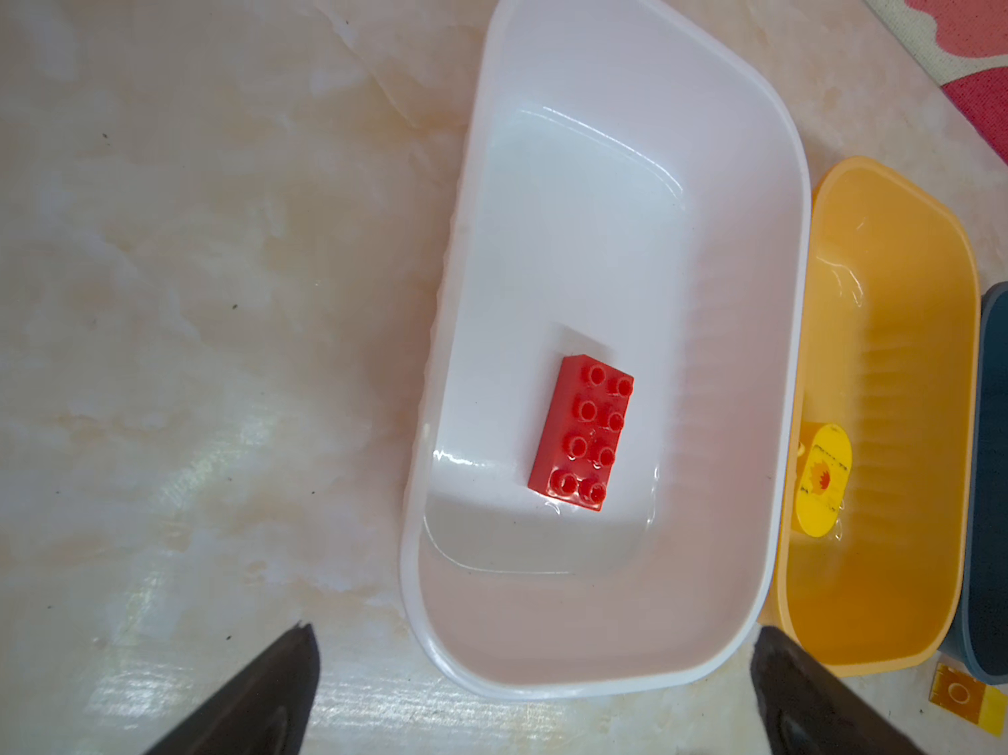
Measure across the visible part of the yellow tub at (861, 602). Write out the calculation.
Actual span: about 24.5 cm
Edges: (852, 674), (912, 184)
Span in pixels = sqrt((912 - 852)^2 + (674 - 184)^2) = 494 px
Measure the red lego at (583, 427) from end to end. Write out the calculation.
Actual span: about 6.2 cm
Edges: (563, 500), (602, 363)
Span in pixels = sqrt((602 - 563)^2 + (500 - 363)^2) = 142 px
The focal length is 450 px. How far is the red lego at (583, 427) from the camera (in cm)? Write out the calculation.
Depth = focal length * actual span / span in pixels = 450 * 6.2 / 142 = 19.6 cm
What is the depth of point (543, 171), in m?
0.222
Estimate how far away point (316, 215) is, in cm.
18.3
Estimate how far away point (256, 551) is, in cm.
17.3
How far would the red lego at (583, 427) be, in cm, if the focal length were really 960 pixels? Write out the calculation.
Depth = focal length * actual span / span in pixels = 960 * 6.2 / 142 = 41.9 cm
